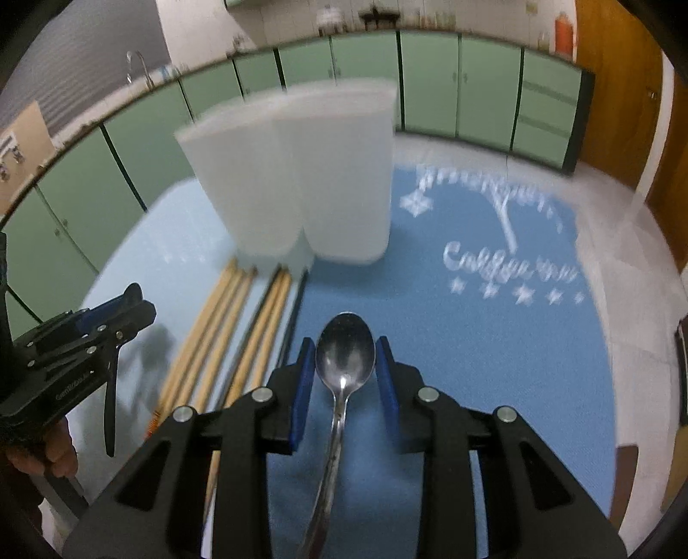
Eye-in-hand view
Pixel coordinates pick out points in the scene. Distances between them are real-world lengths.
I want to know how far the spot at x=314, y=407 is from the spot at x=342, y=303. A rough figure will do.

7 centimeters

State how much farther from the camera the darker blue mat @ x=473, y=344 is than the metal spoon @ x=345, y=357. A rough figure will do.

4 centimeters

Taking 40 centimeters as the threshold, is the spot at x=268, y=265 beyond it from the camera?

no

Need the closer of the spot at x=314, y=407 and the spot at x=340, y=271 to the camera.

the spot at x=314, y=407

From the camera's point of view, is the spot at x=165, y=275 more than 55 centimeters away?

no

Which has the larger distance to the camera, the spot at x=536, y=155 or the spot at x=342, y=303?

the spot at x=536, y=155

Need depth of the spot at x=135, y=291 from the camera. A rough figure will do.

15 centimeters

